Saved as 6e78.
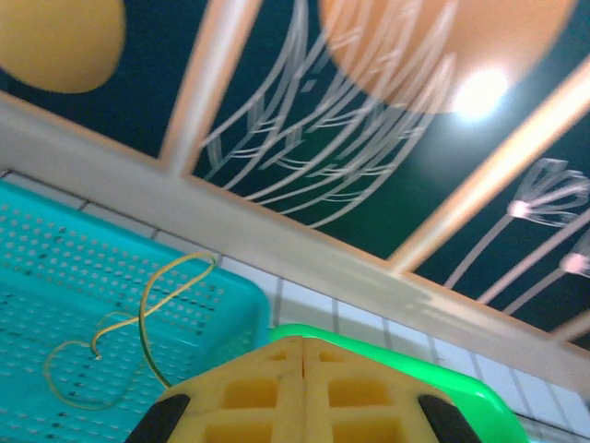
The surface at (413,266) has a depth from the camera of 54.6 cm.
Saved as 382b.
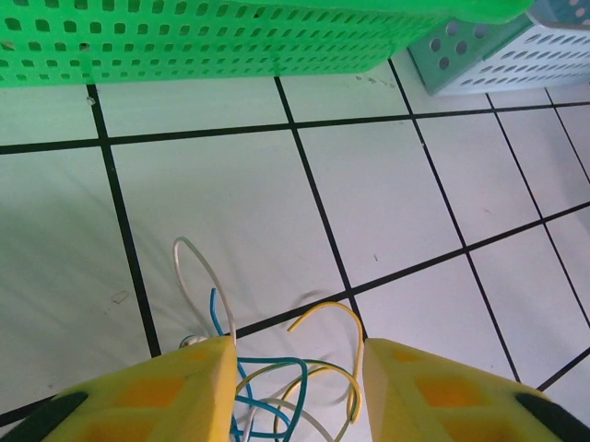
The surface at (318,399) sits 17.1 cm from the camera.
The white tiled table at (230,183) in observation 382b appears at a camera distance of 18.4 cm.
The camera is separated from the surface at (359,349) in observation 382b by 18.8 cm.
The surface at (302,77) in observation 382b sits 22.5 cm from the camera.
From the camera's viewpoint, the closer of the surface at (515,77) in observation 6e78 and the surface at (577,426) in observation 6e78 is the surface at (515,77) in observation 6e78.
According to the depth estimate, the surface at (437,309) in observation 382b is 21.8 cm from the camera.
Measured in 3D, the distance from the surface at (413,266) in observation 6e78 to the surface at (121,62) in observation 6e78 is 46.1 cm.
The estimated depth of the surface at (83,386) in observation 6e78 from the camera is 34.7 cm.
